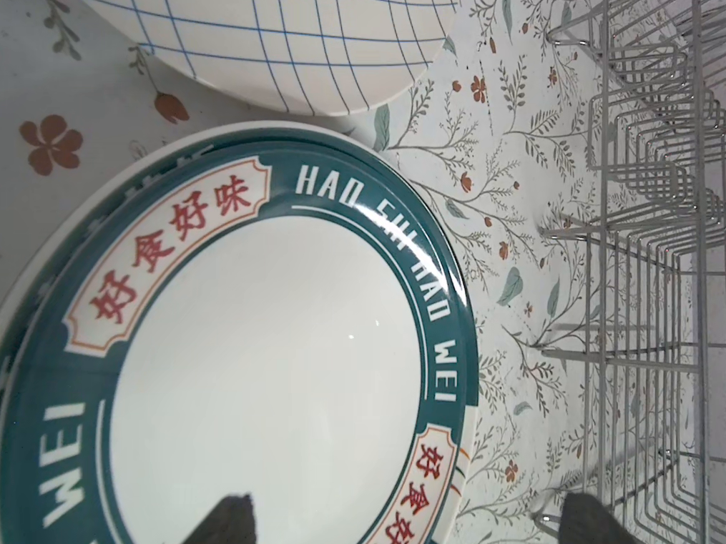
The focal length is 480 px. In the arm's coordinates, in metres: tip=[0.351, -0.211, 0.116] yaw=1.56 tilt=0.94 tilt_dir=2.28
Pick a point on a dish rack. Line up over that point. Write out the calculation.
Dish rack: at (636, 472)
Going straight down, the gripper lands at: (201, 422)
Error right in the image ≈ 0.416 m
Error up in the image ≈ -0.120 m
Image right, in the arm's axes = (cos(yaw), sin(yaw)) = (cos(1.56), sin(1.56)) = (0.011, 1.000)
Image up, in the arm's axes = (-sin(yaw), cos(yaw)) = (-1.000, 0.011)
Move = error right * image right + error up * image up = 0.416 * (0.011, 1.000) + (-0.120) * (-1.000, 0.011) = (0.125, 0.415) m
Goal = tip + move = (0.351, -0.211) + (0.125, 0.415) = (0.476, 0.204) m
Length of the move = sqrt(0.125^2 + 0.415^2) = 0.433 m
Lined up before the move (within 0.02 m)? 0.433 >= 0.02, so no
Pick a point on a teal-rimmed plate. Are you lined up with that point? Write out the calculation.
Teal-rimmed plate: at (184, 382)
Going straight down, the gripper lands at: (201, 422)
Error right in the image ≈ -0.006 m
Error up in the image ≈ 0.014 m
Image right, in the arm's axes = (cos(yaw), sin(yaw)) = (cos(1.56), sin(1.56)) = (0.011, 1.000)
Image up, in the arm's axes = (-sin(yaw), cos(yaw)) = (-1.000, 0.011)
Move = error right * image right + error up * image up = -0.006 * (0.011, 1.000) + 0.014 * (-1.000, 0.011) = (-0.014, -0.006) m
Goal = tip + move = (0.351, -0.211) + (-0.014, -0.006) = (0.337, -0.217) m
Length of the move = sqrt((-0.014)^2 + (-0.006)^2) = 0.015 m
Lined up (within 0.02 m)? 0.015 < 0.02, so yes
